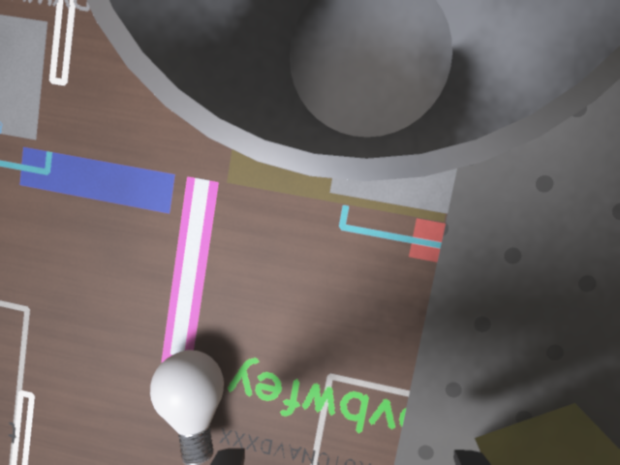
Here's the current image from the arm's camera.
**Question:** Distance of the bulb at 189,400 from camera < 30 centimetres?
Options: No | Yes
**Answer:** Yes

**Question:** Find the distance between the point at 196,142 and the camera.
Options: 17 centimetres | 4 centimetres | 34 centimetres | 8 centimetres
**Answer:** 17 centimetres

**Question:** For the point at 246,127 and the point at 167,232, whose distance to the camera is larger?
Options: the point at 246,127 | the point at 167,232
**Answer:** the point at 167,232

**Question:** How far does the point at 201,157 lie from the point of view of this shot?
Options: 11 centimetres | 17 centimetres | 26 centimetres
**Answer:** 17 centimetres

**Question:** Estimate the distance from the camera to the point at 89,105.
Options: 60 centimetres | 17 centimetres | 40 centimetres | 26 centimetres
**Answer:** 17 centimetres

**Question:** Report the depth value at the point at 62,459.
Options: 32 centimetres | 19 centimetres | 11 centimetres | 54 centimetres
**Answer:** 19 centimetres

